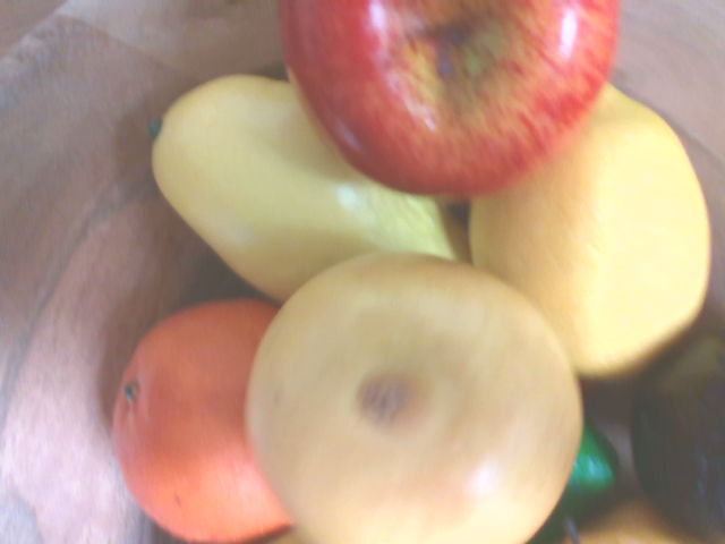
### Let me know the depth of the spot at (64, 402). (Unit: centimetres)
22.9 cm.

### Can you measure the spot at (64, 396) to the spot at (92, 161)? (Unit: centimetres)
7.8 cm.

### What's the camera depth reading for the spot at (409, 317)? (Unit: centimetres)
15.6 cm.

